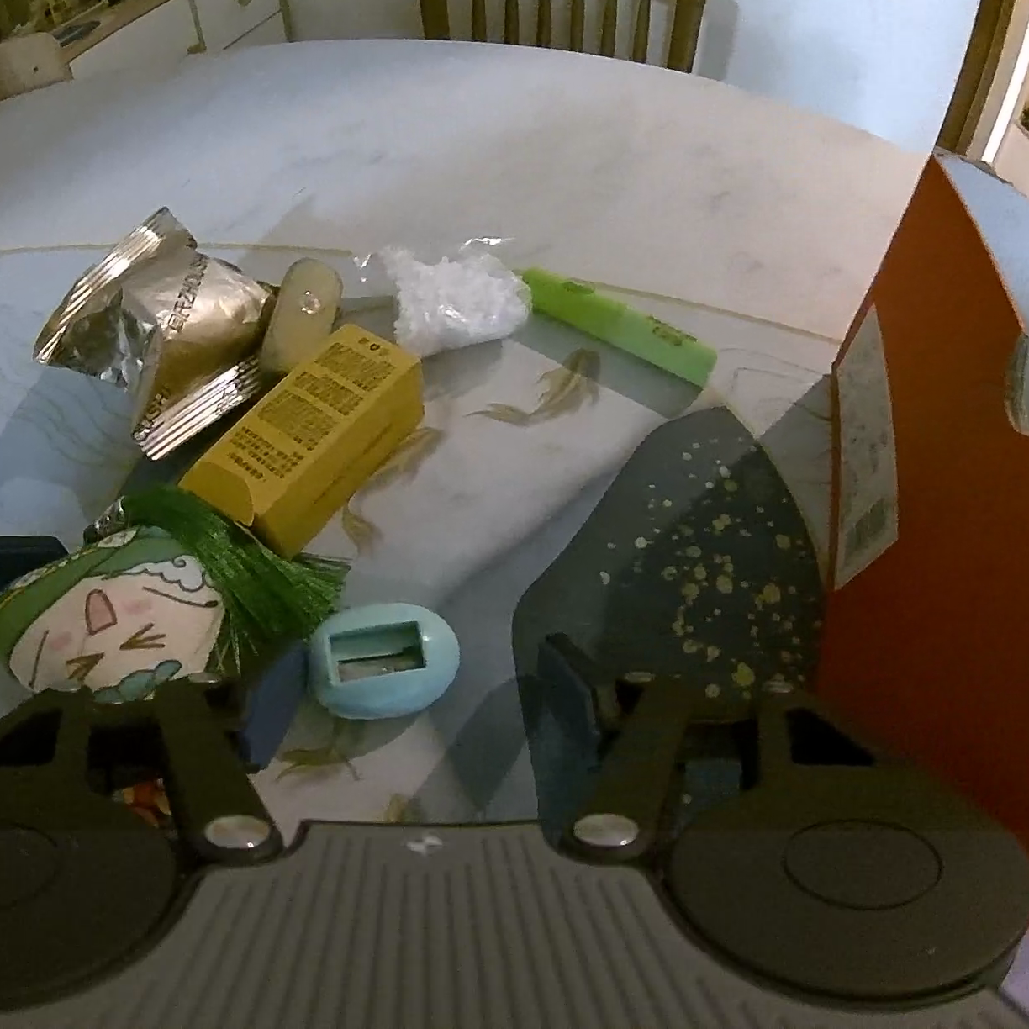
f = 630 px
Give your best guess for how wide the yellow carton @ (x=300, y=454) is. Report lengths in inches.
about 1.5 inches
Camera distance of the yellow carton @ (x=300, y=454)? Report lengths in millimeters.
about 169 millimeters
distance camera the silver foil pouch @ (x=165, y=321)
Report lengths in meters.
about 0.188 meters
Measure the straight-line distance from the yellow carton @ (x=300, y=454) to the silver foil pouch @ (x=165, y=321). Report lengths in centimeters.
about 7.1 centimeters
